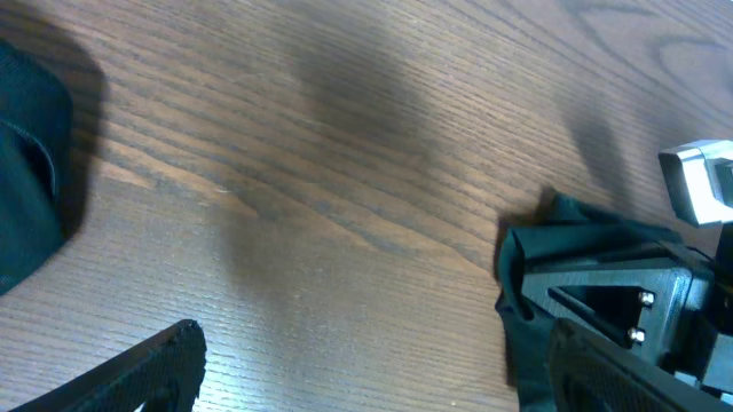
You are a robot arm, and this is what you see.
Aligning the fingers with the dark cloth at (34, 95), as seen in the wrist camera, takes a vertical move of 4.5 cm up.
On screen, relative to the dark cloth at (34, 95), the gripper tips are lower.
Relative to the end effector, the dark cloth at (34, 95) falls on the left.
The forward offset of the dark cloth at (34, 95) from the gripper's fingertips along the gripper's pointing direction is 9.4 cm.
